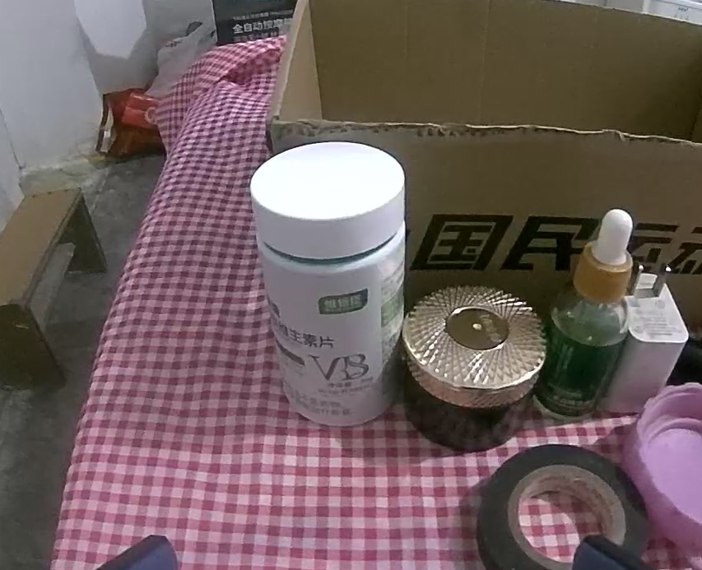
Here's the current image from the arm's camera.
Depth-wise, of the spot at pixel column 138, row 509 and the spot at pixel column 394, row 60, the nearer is the spot at pixel column 138, row 509.
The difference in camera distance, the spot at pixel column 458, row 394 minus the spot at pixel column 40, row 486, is -54.9 centimeters.
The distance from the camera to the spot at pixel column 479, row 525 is 20.6 centimeters.
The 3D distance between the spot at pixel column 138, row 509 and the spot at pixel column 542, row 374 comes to 17.6 centimeters.
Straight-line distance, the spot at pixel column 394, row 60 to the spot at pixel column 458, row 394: 27.6 centimeters.
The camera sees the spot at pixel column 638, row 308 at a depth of 24.0 centimeters.
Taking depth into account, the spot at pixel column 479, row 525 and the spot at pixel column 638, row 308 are 11.3 centimeters apart.
